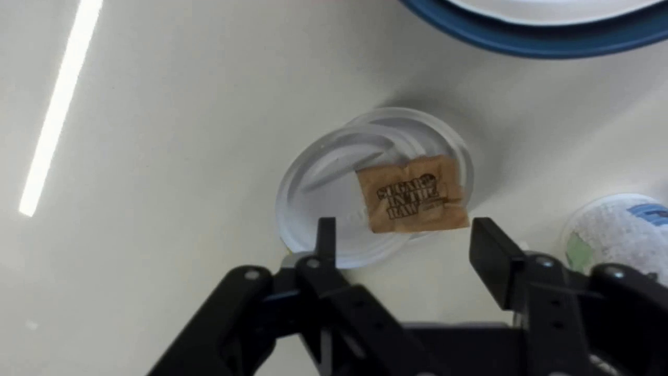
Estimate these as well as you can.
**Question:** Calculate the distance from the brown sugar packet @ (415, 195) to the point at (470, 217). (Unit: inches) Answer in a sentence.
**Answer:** Measured point to point, the brown sugar packet @ (415, 195) and the point at (470, 217) are 2.2 inches apart.

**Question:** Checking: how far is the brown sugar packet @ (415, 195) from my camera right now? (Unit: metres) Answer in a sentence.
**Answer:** From the lens, the brown sugar packet @ (415, 195) is about 0.223 metres away.

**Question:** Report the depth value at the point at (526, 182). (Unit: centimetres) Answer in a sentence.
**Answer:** From the lens, the point at (526, 182) is about 23.6 centimetres away.

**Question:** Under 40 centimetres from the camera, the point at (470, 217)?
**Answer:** yes

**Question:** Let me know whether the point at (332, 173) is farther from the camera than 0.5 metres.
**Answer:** no

